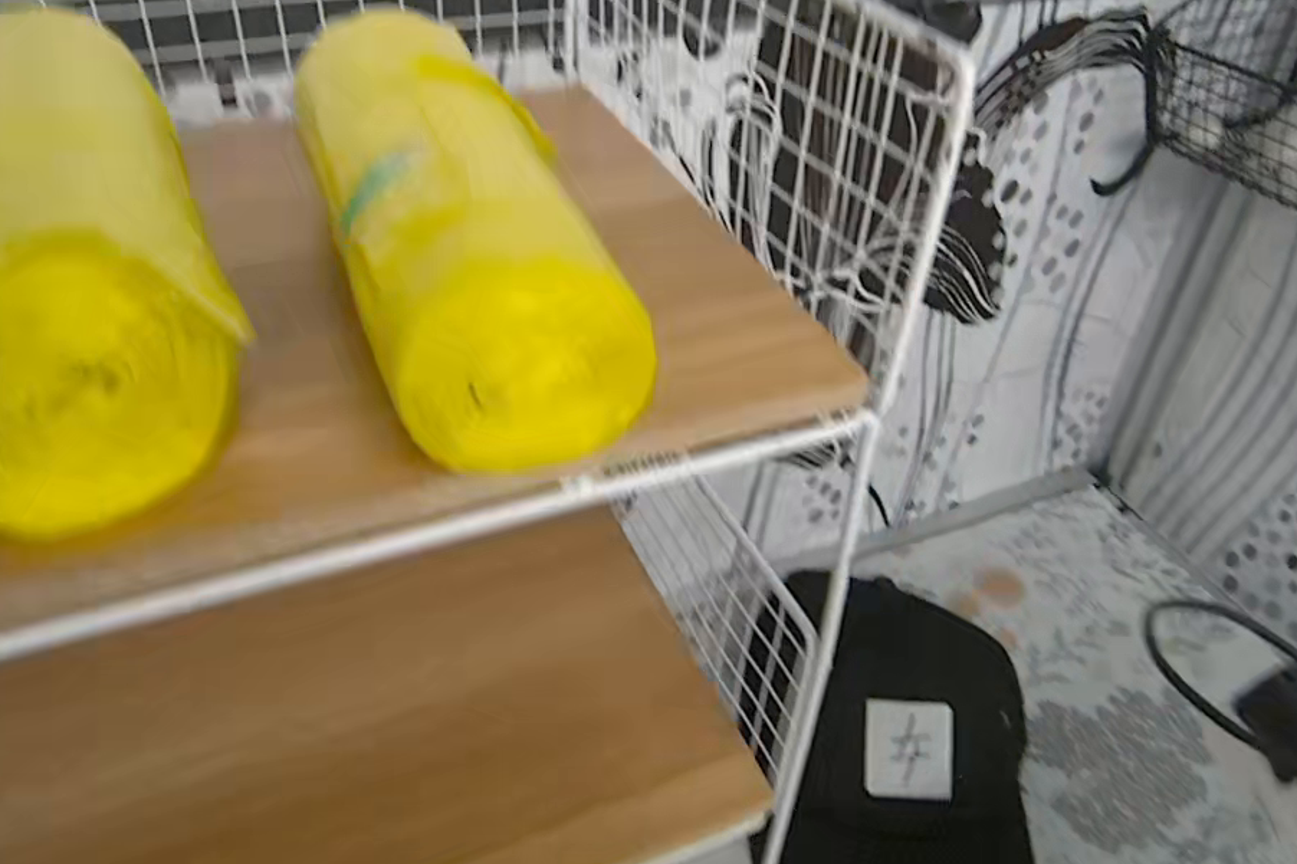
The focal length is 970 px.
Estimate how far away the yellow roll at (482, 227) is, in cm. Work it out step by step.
Physical size ≈ 4.4 cm
Opposite edges: (354, 292), (562, 188)
Apparent size = √((562 - 354)² + (292 - 188)²) = 233 px
Depth = focal length × physical size / apparent size = 970 × 4.4 / 233 = 18.3 cm
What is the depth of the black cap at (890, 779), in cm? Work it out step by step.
Physical size ≈ 13.7 cm
Opposite edges: (806, 759), (1023, 812)
Apparent size = √((1023 - 806)² + (812 - 759)²) = 223 px
Depth = focal length × physical size / apparent size = 970 × 13.7 / 223 = 59.6 cm
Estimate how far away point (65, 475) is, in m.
0.164
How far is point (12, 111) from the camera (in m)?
0.190
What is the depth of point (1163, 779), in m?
0.622
